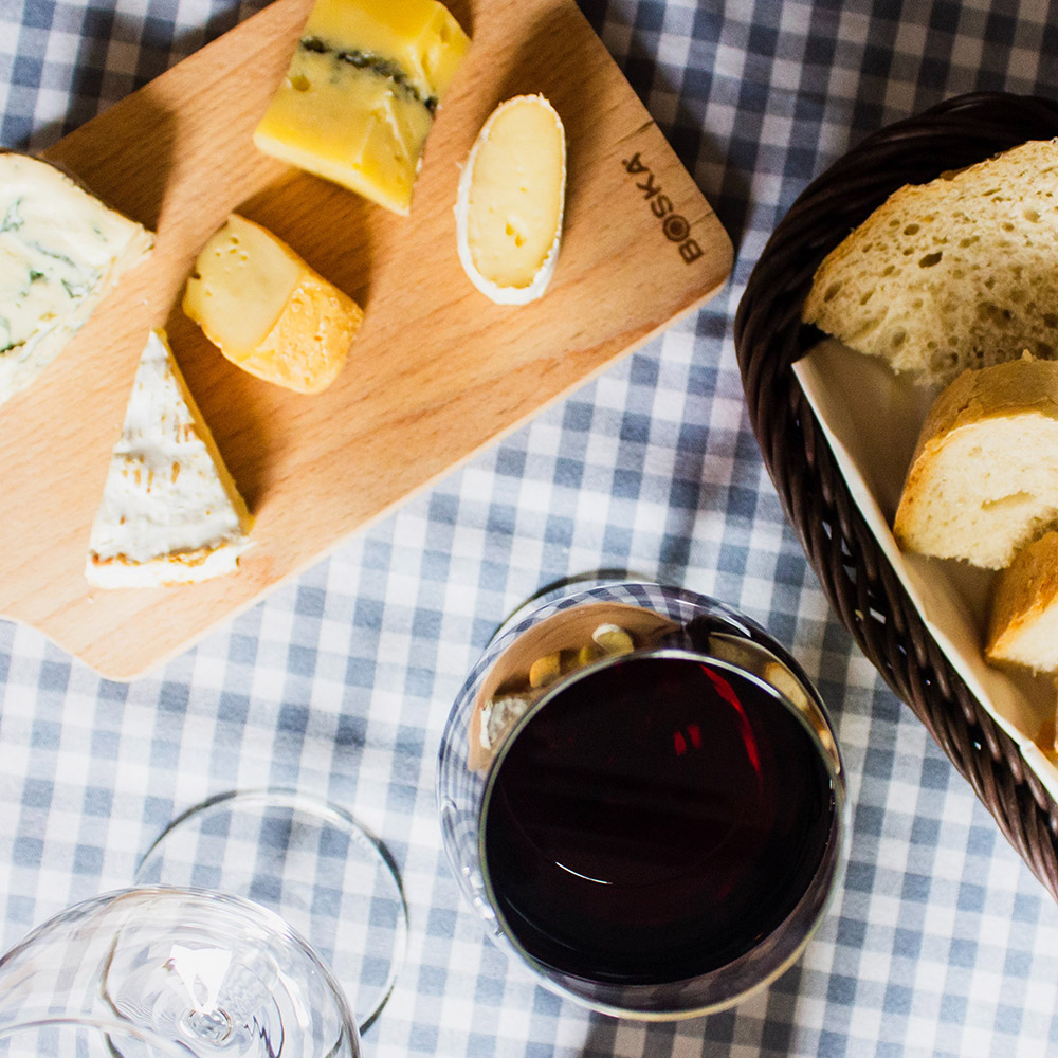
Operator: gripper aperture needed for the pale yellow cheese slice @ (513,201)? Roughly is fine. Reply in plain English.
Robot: About 27 millimetres, judging by the image.
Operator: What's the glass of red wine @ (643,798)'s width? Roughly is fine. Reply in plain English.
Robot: It's about 89 millimetres across.
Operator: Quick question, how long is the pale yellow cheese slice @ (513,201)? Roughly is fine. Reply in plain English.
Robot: It's 53 millimetres long.
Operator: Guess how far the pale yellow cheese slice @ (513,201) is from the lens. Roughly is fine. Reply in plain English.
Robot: Close to 352 millimetres.
